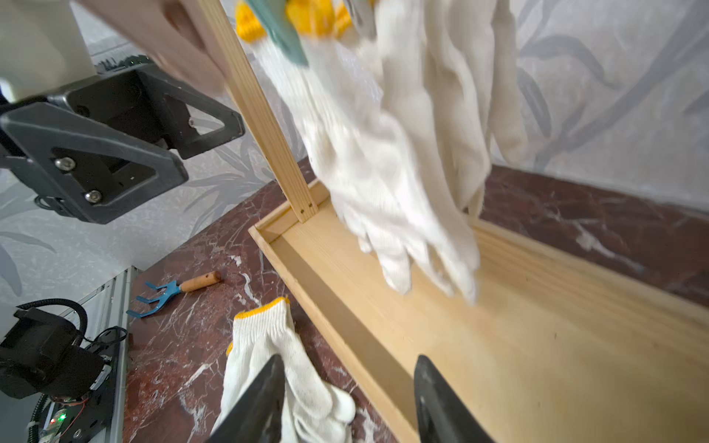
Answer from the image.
Question: Kindly provide the distance between the point at <267, 400> and the point at <535, 319>. Answer in m.
Answer: 0.305

Question: The point at <267, 400> vs the point at <141, 145>: is the first one farther from the camera? Write 1 for yes and 0 for no.
Answer: 0

Question: distance from camera to the point at <251, 259> (m)?
Answer: 0.517

Question: Give me the range from the camera to the point at <576, 212>. Answer in m.
Answer: 0.347

Question: Estimate the camera's range to the point at <535, 319>. Answer in m.
Answer: 0.271

Question: distance from camera to the point at <191, 140> (m)?
Answer: 0.213

Question: Depth of the point at <203, 200> from the viewer (m)?
Answer: 0.711

Question: Using depth, how far is the point at <191, 140> from the point at <576, 212> (m)?
Answer: 0.476

